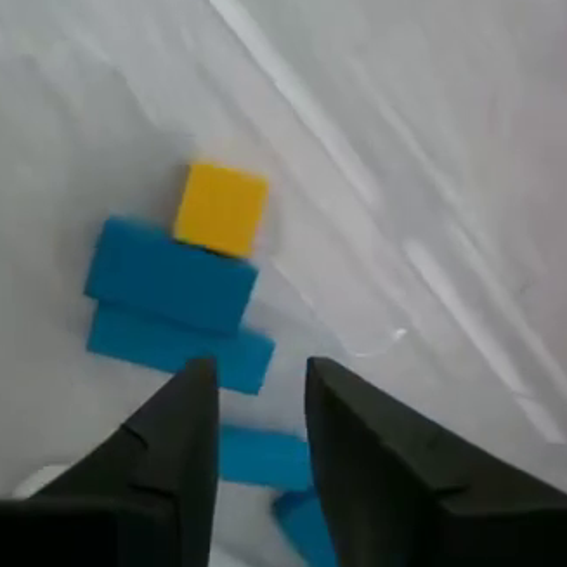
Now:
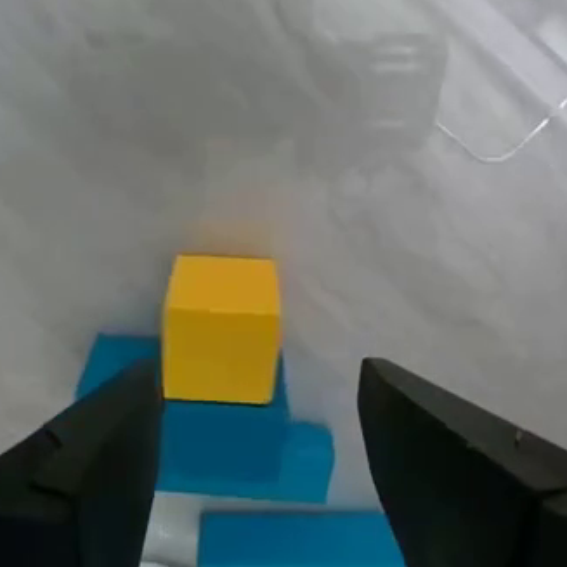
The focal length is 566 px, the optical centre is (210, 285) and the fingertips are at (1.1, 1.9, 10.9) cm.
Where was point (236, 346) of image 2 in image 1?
[233, 209]
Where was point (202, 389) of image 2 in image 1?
[202, 235]
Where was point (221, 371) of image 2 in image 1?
[218, 225]
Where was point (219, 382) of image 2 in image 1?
[215, 233]
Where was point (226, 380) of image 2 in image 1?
[219, 233]
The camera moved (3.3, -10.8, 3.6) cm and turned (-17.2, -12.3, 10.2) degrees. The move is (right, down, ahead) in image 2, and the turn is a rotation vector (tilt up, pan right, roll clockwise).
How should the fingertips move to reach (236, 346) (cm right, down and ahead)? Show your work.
In image 1: (233, 209)
Lens distortion: small
Corrected for the turn = (233, 209) rotated by (17.2, 12.3, -10.2) degrees = (334, 2)
Disparity in y = 2 - 346 = -344 px
Pixels from centre = 2 - 285 = -283 px
Depth = (focal length · move down - pixels from centre · move ahead) / disparity = (566 · (-10.8) - (-283) · 3.6) / (-344) = (-6112.8 - (-1018.8)) / (-344) = -5094 / (-344) = 14.8 cm
Right of the camera = (x - centre x) · depth / focal length = (236 - 210) · 14.8 / 566 = 0.7 cm
Down from the camera = (y - centre y) · depth / focal length = (346 - 285) · 14.8 / 566 = 1.6 cm
Offset = (right, down, depth) - fingertips = (0.7, 1.6, 14.8) - (1.1, 1.9, 10.9) = (-0.4, -0.3, 3.9) cm
Would closing now pinch that exact spot? no
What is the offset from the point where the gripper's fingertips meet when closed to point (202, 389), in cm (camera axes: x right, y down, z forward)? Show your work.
In image 1: (202, 235)
Lens distortion: small
Corrected for the turn = (202, 235) rotated by (17.2, 12.3, -10.2) degrees = (304, 42)
Disparity in y = 42 - 389 = -347 px
Pixels from centre = 42 - 285 = -243 px
Depth = (focal length · move down - pixels from centre · move ahead) / disparity = (566 · (-10.8) - (-243) · 3.6) / (-347) = (-6112.8 - (-874.8)) / (-347) = -5238 / (-347) = 15.1 cm
Right of the camera = (x - centre x) · depth / focal length = (202 - 210) · 15.1 / 566 = -0.2 cm
Down from the camera = (y - centre y) · depth / focal length = (389 - 285) · 15.1 / 566 = 2.8 cm
Offset = (right, down, depth) - fingertips = (-0.2, 2.8, 15.1) - (1.1, 1.9, 10.9) = (-1.3, 0.9, 4.2) cm
Would closing now pinch that exact spot? no
